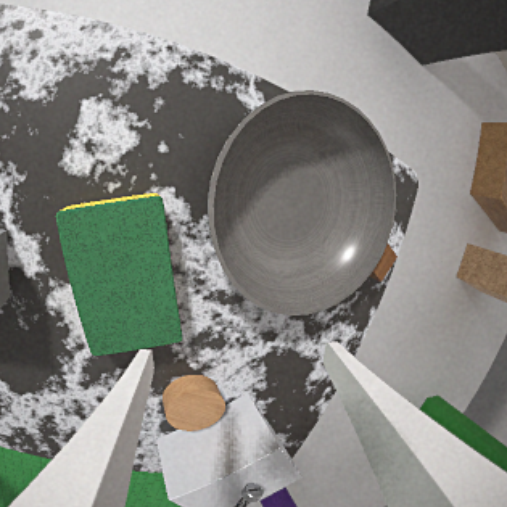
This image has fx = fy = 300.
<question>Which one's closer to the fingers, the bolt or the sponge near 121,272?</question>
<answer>The sponge.</answer>
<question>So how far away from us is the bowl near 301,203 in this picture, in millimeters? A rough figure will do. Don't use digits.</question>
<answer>Two hundred forty-three millimetres.</answer>
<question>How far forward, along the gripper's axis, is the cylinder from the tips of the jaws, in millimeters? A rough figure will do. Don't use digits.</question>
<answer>One hundred thirteen millimetres.</answer>
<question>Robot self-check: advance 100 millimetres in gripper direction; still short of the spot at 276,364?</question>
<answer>Yes.</answer>
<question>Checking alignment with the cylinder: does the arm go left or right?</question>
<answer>Left.</answer>
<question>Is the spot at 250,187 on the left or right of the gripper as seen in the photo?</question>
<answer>Right.</answer>
